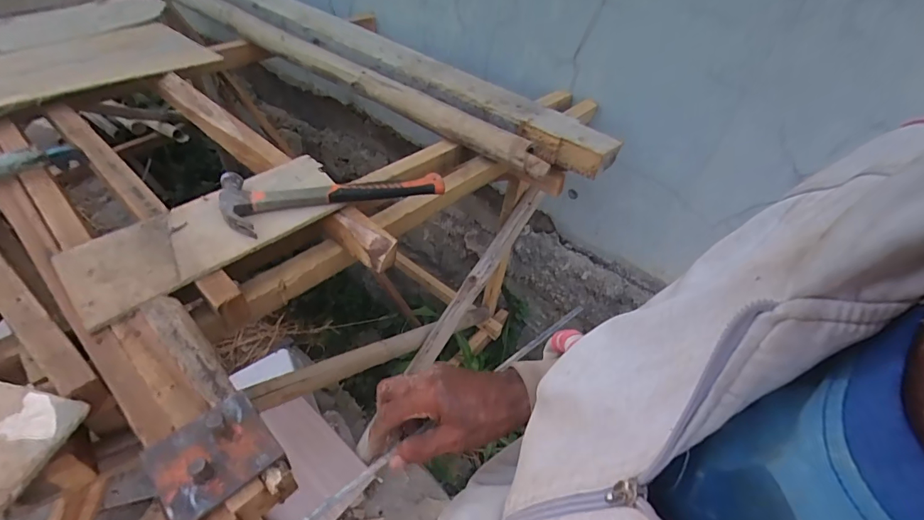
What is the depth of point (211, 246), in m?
0.60
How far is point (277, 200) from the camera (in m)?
0.65
